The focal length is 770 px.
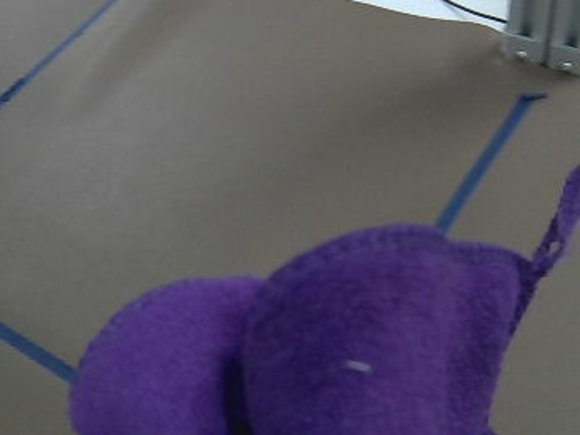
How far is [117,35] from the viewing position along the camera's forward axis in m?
0.70

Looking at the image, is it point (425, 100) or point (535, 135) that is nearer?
point (535, 135)

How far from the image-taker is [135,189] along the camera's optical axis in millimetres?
573

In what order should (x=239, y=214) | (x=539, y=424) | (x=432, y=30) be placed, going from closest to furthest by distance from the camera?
(x=539, y=424) < (x=239, y=214) < (x=432, y=30)

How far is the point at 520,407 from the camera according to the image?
42.0 cm

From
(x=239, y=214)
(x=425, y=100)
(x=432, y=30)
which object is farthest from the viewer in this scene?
(x=432, y=30)

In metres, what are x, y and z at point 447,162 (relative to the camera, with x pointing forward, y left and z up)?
(0.542, -0.108, 0.037)

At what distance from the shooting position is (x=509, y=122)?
55.7cm

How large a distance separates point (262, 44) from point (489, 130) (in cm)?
21.2

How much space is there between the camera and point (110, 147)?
60.7 cm

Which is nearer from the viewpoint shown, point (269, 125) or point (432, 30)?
point (269, 125)

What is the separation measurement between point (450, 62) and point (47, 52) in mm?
360

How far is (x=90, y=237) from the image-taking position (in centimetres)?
54.7

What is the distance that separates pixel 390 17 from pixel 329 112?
117mm

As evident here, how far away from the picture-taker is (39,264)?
538 mm

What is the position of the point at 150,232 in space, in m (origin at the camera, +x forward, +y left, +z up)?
(0.542, 0.099, -0.011)

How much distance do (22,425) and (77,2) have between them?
449 mm

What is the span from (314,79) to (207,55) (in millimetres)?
102

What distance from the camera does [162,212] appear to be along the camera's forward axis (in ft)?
1.81

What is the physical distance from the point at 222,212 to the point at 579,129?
250 millimetres

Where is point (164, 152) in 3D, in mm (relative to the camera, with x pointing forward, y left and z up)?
(594, 97, 50)

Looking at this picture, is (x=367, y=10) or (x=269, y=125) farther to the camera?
(x=367, y=10)

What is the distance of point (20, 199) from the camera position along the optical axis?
0.58 m
